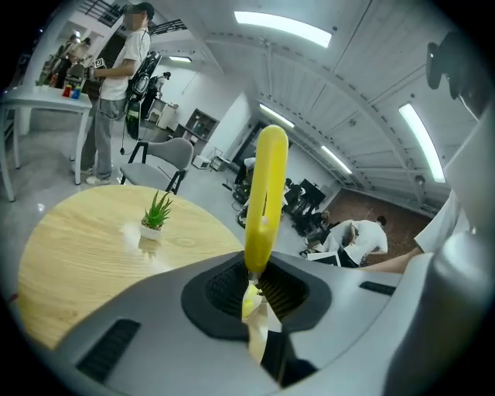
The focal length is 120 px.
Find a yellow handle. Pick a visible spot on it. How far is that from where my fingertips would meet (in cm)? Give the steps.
Where the fingertips would meet: at (257, 248), depth ≈ 11.0 cm
Yellow handle: at (268, 178), depth ≈ 7.8 cm
Ahead = object depth − fingertip depth = 7.8 − 11.0 = -3.2 cm
Right of the fingertips ≈ 0.5 cm
Down from the fingertips ≈ -6.5 cm
Straight-line distance = √(ahead² + right² + down²) = √((-3.2)² + 0.5² + (-6.5)²) = 7.3 cm
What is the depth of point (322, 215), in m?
3.311
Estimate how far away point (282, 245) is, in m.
2.281
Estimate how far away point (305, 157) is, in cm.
447.4
